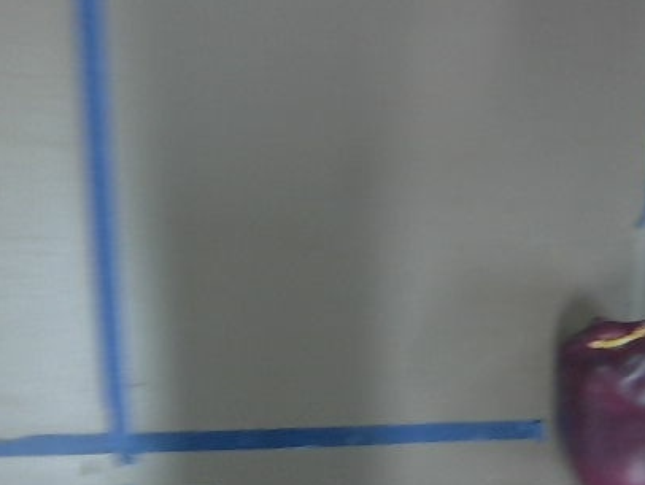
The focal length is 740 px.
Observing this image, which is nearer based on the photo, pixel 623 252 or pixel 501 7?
pixel 501 7

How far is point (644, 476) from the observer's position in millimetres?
282

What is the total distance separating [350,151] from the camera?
0.312 meters

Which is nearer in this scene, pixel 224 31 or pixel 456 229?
pixel 224 31

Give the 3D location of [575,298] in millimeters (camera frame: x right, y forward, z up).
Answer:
(117, 332, -26)

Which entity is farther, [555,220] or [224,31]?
[555,220]

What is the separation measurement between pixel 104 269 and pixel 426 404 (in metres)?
0.155

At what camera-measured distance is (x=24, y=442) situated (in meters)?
0.330

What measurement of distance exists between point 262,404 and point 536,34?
0.201m

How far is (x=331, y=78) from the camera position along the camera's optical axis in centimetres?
30.5

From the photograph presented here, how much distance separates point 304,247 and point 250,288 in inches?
1.16

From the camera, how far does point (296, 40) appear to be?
0.989 feet

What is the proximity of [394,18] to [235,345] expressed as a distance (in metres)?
0.155

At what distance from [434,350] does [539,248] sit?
6.6cm

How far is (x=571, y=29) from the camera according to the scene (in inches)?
12.07

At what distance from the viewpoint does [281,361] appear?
330 millimetres

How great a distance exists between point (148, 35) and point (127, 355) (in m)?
0.134

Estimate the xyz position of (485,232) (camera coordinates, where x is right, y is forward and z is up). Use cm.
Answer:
(7.2, 32.3, 0.4)

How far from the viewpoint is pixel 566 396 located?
31.7cm

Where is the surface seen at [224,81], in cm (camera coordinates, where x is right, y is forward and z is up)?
(-3.9, 30.3, 6.5)

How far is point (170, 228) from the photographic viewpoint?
314 millimetres
